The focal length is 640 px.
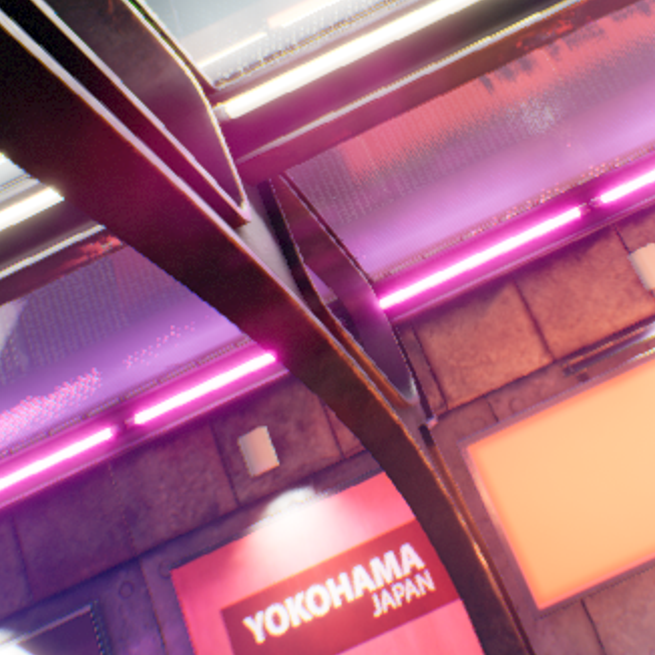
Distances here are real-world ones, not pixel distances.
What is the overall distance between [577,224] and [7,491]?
5.98 m

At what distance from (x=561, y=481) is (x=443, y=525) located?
1.86m

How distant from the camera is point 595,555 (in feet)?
20.3

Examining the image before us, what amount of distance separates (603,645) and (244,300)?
5541 millimetres

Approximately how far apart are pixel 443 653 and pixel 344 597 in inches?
41.2

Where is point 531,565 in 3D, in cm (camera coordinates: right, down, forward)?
(194, 215, 632)

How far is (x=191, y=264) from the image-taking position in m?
2.53

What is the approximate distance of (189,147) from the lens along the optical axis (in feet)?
9.70

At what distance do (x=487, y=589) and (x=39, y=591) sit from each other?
16.4 ft

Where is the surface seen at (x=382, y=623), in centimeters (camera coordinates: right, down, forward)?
(59, 275, 678)

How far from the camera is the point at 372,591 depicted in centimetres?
683

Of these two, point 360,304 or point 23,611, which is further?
point 23,611

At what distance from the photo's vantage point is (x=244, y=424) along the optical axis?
290 inches

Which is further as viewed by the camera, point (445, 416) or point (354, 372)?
point (445, 416)

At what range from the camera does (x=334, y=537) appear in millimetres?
6951

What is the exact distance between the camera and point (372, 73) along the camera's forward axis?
313 centimetres

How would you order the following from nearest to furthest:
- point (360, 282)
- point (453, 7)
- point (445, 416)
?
point (453, 7) < point (360, 282) < point (445, 416)

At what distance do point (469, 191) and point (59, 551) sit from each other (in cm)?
586

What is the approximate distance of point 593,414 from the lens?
623cm

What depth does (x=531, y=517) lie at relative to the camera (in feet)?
20.8

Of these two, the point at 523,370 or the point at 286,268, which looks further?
the point at 523,370

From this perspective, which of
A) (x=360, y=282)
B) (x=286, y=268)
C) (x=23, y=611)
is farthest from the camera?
(x=23, y=611)

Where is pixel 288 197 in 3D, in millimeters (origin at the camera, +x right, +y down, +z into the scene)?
(-241, -858, 4140)
